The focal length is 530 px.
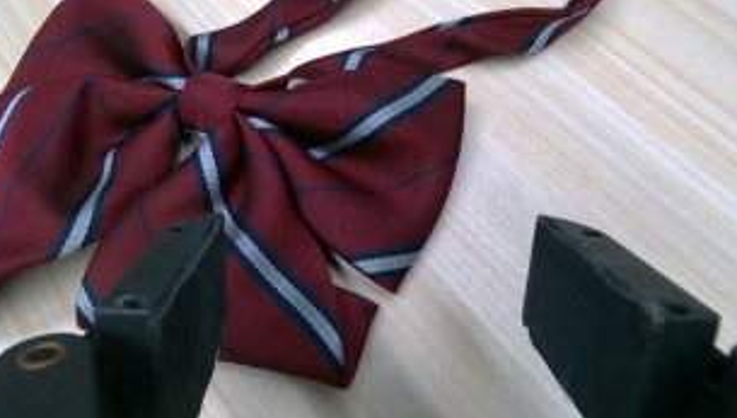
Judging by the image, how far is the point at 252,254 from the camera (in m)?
0.12

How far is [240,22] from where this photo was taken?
0.15 metres

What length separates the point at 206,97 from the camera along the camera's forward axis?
0.14 metres

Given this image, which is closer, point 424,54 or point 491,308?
point 491,308

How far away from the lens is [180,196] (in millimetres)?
126

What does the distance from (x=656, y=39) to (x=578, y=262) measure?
111mm

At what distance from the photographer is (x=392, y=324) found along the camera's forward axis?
13.0 cm

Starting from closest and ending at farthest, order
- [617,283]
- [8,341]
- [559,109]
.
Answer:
[617,283], [8,341], [559,109]

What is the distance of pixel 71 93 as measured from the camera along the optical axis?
0.424ft

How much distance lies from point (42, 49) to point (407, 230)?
0.12 m

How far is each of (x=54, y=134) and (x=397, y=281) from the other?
0.308 feet

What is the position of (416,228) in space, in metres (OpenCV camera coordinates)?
(0.012, 0.005, 0.134)

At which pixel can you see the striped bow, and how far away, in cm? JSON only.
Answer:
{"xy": [213, 102], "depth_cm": 13.5}

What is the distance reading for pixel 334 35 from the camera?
6.26 inches

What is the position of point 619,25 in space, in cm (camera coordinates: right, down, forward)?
(7.5, -5.5, 16.3)

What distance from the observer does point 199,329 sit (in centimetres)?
7.8

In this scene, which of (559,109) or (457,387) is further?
(559,109)
